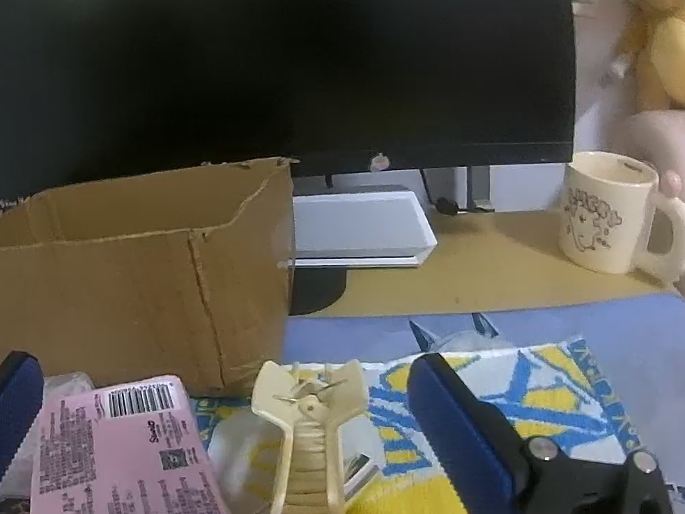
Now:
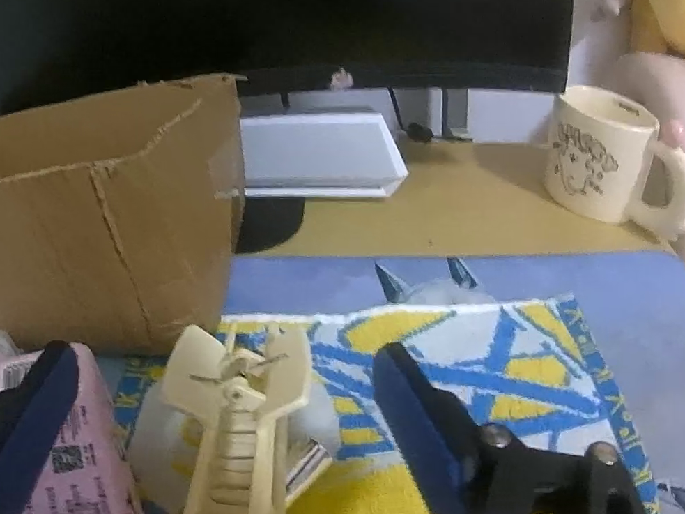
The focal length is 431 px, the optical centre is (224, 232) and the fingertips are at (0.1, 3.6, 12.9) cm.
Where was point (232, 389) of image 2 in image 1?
[306, 404]
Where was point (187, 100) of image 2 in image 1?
[253, 180]
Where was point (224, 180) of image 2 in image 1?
[282, 252]
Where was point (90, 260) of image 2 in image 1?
[178, 311]
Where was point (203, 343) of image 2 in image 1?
[279, 373]
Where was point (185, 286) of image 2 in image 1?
[255, 335]
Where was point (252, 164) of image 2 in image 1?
[301, 238]
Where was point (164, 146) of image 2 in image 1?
[244, 219]
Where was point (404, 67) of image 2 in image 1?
[429, 144]
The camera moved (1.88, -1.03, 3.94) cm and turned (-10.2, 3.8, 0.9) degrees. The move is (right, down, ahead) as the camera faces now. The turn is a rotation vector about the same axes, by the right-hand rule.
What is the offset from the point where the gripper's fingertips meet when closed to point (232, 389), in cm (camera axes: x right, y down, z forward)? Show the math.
In image 1: (306, 404)
Lens distortion: too large to triangulate
Estimated depth ~ 12.0 cm
Right of the camera ~ 0.2 cm
Down from the camera ~ 4.6 cm
From the fingertips = (right, down, depth) - fingertips = (0.2, 4.6, 12.0) - (0.1, 3.6, 12.9) = (0.1, 1.0, -0.9) cm
Between the fingers? yes
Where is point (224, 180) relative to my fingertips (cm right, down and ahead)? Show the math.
In image 1: (282, 252)
Lens distortion: small
With the camera's turn undone = (282, 252) rotated by (10.2, -3.8, -0.9) degrees = (253, 174)
Disparity in x = 253 - 224 = 29 px
Pixels from centre = 253 - 224 = 29 px
Depth = (focal length * move right - pixels from centre * move ahead) / disparity = (431 * 1.88 - 29 * 3.94) / 29 = (810.28 - 114.26) / 29 = 696.02 / 29 = 24.0 cm
Right of the camera = (x - centre x) * depth / focal length = (224 - 224) * 24.0 / 431 = 0.0 cm
Down from the camera = (y - centre y) * depth / focal length = (180 - 232) * 24.0 / 431 = -2.9 cm
From the fingertips = (right, down, depth) - fingertips = (0.0, -2.9, 24.0) - (0.1, 3.6, 12.9) = (-0.1, -6.5, 11.1) cm
Between the fingers? no
